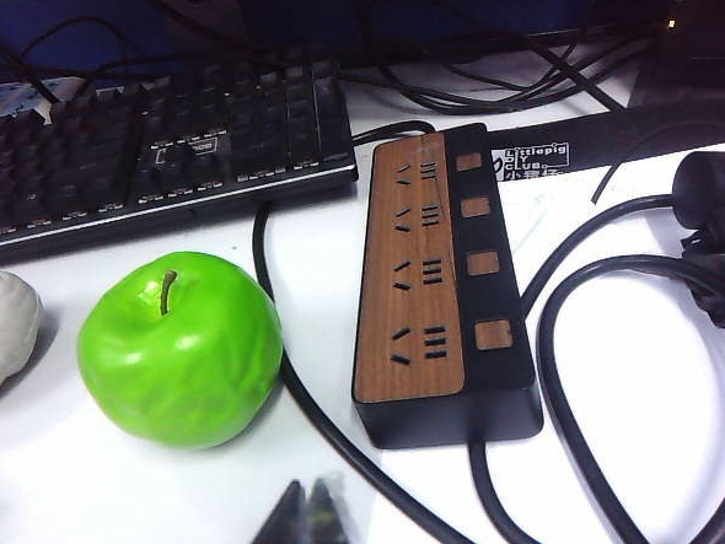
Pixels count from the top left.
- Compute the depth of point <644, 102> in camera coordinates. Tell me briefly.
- Roughly 0.389 m from the viewpoint.
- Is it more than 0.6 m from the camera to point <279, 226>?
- no
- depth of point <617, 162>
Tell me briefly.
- Maybe 0.327 m.
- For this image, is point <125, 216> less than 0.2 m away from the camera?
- no
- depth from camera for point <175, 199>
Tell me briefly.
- 0.348 m or so.
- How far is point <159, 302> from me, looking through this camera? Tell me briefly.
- Close to 0.229 m.
